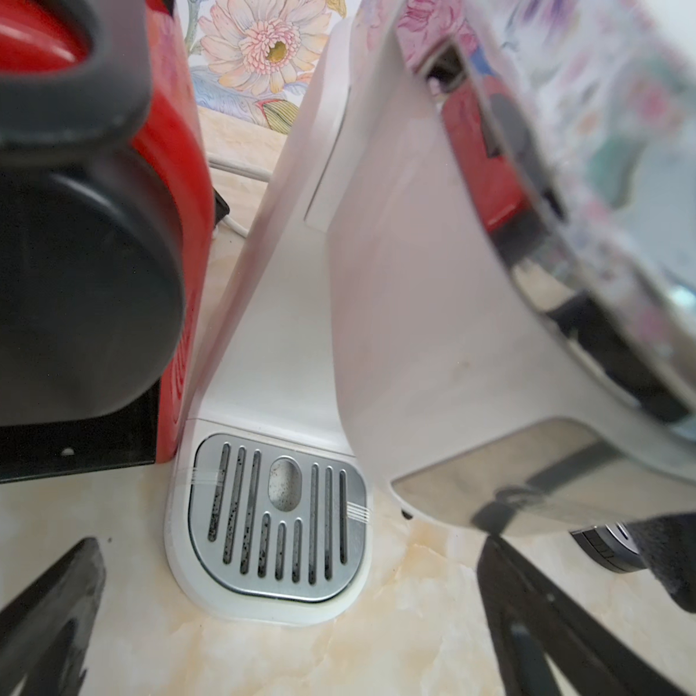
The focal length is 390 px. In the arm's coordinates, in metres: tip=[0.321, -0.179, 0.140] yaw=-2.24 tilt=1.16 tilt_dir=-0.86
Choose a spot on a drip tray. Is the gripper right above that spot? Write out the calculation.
Drip tray: pixel (277, 515)
Going straight down, the gripper lands at: (190, 609)
Offset right in the picture ≈ 0.036 m
Offset up in the picture ≈ 0.039 m
Picture right, in the arm's axes = (cos(yaw), sin(yaw)) = (cos(-2.24), sin(-2.24)) = (-0.620, -0.784)
Picture up, in the arm's axes = (-sin(yaw), cos(yaw)) = (0.784, -0.620)
Move = offset right × picture right + offset up × picture up = 0.036 × (-0.620, -0.784) + 0.039 × (0.784, -0.620) = (0.008, -0.052) m
Target = tip + move = (0.321, -0.179) + (0.008, -0.052) = (0.329, -0.231) m
Length of the move = √(0.008² + (-0.052)²) = 0.053 m
Lined up (within 0.02 m)? 0.053 ≥ 0.02, so no
